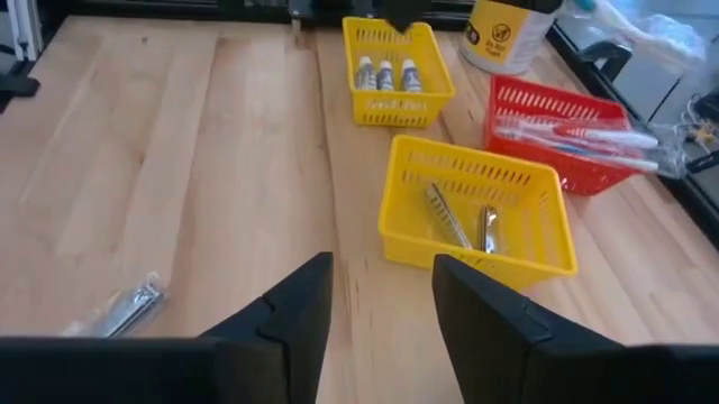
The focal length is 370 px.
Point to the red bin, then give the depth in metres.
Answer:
(558, 132), 0.391 metres

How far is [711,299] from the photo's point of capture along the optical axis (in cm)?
33.5

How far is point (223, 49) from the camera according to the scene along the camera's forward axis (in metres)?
0.482

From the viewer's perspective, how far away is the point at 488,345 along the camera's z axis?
0.236 feet

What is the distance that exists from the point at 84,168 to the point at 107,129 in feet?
0.178

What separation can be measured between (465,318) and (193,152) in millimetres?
354

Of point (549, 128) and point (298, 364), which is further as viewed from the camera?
point (549, 128)

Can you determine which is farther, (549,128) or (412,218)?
(549,128)

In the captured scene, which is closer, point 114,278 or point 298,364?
point 298,364

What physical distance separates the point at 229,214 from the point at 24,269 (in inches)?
6.14

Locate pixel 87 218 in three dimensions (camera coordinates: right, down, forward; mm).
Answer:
(-232, 12, 312)

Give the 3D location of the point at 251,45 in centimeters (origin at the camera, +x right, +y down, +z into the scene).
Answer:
(-14.2, -21.6, 49.5)

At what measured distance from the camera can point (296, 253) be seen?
315mm

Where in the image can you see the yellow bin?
(478, 213)

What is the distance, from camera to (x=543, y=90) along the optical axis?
0.413m

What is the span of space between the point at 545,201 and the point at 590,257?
8.0 centimetres

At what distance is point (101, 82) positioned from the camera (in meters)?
0.417

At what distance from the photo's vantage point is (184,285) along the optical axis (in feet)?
0.942

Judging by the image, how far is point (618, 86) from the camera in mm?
571
